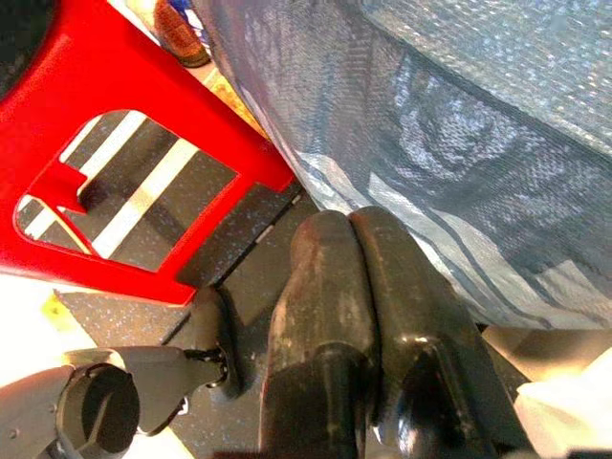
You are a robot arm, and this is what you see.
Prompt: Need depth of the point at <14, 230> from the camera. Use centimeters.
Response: It's roughly 37.8 centimeters from the lens.

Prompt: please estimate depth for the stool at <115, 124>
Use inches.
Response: I'd estimate 33.3 inches.

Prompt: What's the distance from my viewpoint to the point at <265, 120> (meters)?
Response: Depth: 0.392 meters.

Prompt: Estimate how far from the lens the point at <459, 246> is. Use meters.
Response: It's 0.281 meters away.

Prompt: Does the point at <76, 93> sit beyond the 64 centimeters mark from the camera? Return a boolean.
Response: false

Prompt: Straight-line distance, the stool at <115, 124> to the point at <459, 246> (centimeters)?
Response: Roughly 81.1 centimeters in a straight line.

